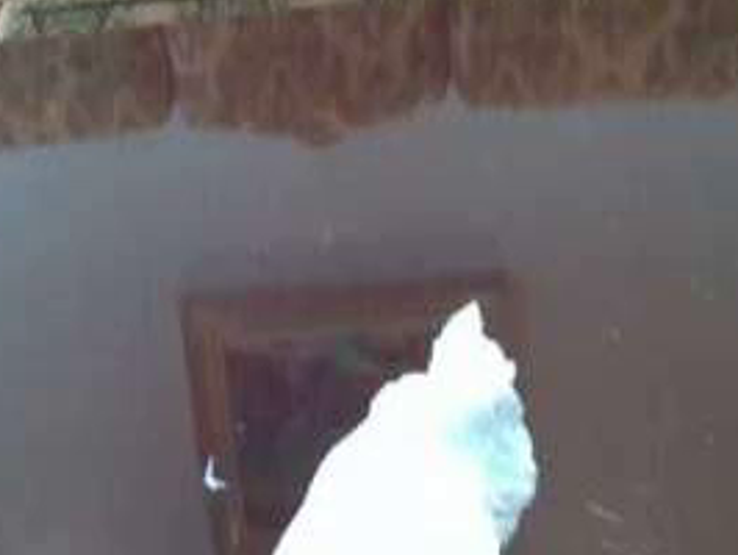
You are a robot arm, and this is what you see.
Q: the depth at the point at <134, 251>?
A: 16.4 in
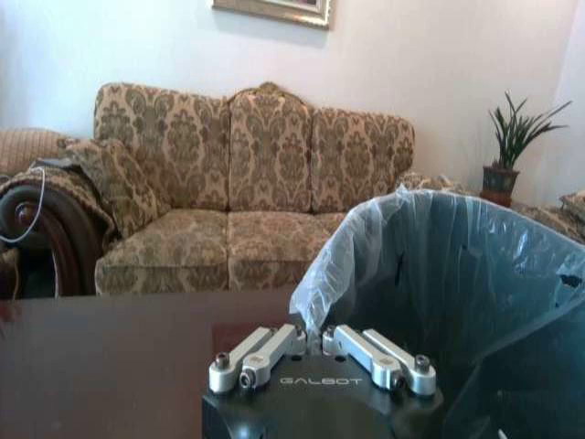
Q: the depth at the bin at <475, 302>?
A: 11.4 in
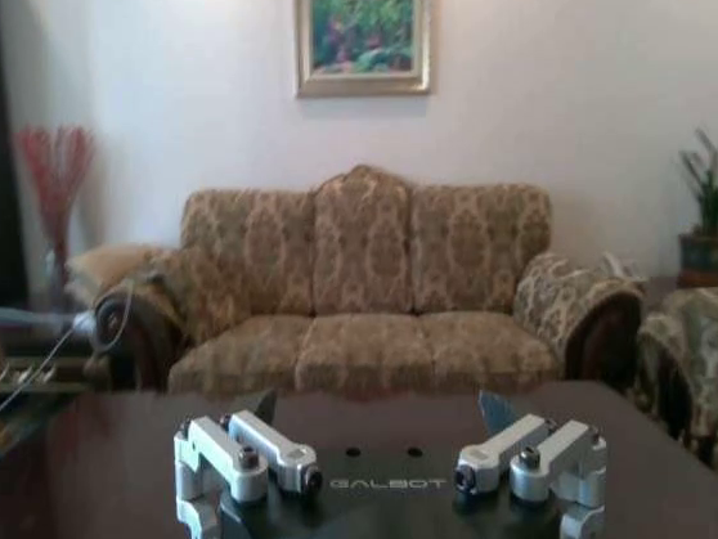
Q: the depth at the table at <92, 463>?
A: 40.2 in
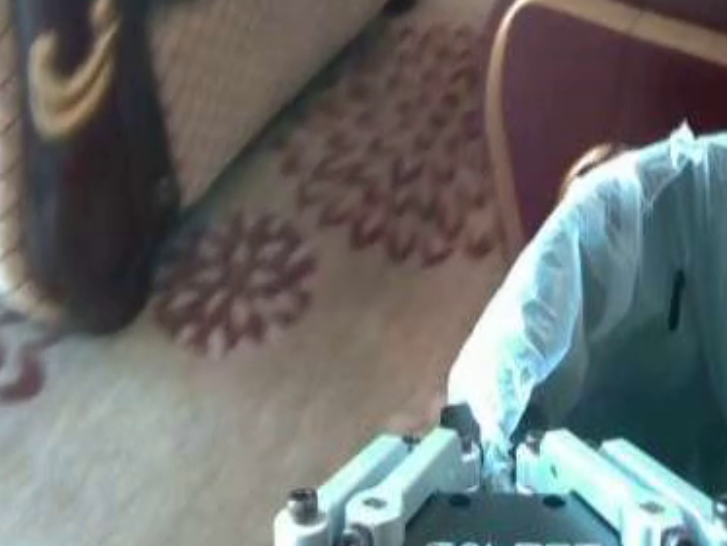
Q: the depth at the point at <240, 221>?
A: 37.3 in
